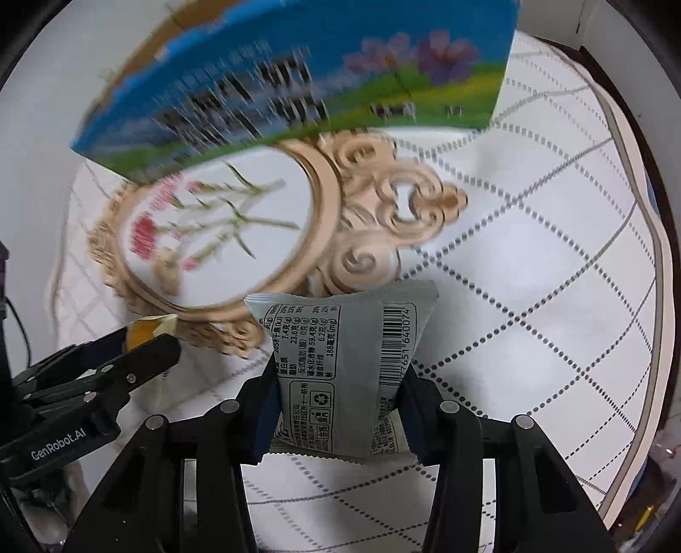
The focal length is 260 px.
Query: Distance between the surface at x=285, y=79 and the surface at x=283, y=397 please
Result: around 17.0cm
Query: How much deeper does the surface at x=532, y=372 sit in the image than the surface at x=285, y=79?
Result: around 2.6cm
Query: Is the surface at x=344, y=372 further back in the scene than the surface at x=553, y=292?
Result: no
Query: At what distance from the camera does the surface at x=553, y=293 appear?
Result: around 14.5cm
Query: How long would a straight line from the surface at x=553, y=293 to the surface at x=344, y=372 be?
Result: around 16.5cm
